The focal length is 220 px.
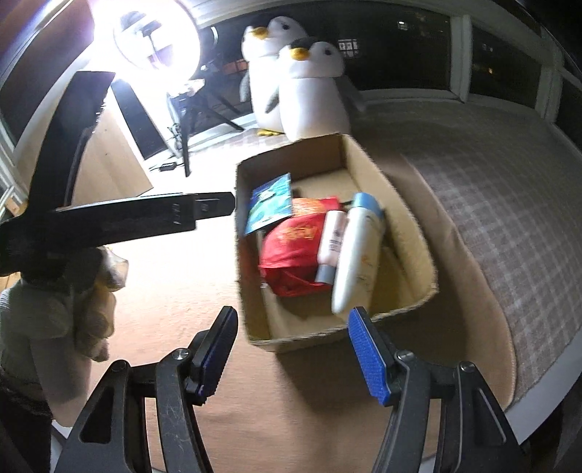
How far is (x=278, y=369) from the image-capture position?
211 millimetres

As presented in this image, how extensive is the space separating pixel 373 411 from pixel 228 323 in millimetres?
173

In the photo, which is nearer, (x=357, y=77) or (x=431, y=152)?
(x=431, y=152)

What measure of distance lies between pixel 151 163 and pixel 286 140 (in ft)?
1.44

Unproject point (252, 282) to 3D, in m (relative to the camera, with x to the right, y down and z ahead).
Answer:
(-0.041, 0.030, 0.232)

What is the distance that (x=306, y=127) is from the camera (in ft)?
1.04

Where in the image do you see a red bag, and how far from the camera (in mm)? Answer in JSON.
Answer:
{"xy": [291, 248], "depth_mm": 222}

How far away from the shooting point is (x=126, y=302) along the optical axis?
0.997 ft

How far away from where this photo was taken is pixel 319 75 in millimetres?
249

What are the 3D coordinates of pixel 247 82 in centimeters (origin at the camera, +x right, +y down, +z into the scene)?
(-10.2, -39.2, 39.9)

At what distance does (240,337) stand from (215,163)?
385mm

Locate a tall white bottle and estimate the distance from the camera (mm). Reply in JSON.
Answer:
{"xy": [358, 251], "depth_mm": 193}

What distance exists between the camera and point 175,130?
1.488 ft

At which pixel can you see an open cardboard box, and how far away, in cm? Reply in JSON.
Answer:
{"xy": [302, 153], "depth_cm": 31.6}

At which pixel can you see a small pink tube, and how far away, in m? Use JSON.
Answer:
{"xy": [332, 236], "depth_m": 0.213}

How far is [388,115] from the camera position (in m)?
0.44

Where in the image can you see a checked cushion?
[490, 189]

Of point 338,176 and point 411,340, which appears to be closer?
point 411,340

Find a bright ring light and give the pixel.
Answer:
(155, 39)

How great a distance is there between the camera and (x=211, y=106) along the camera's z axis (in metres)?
0.48

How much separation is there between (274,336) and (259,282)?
6.3 cm

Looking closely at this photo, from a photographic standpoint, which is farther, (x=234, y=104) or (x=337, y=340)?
(x=234, y=104)

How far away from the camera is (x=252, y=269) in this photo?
0.25m
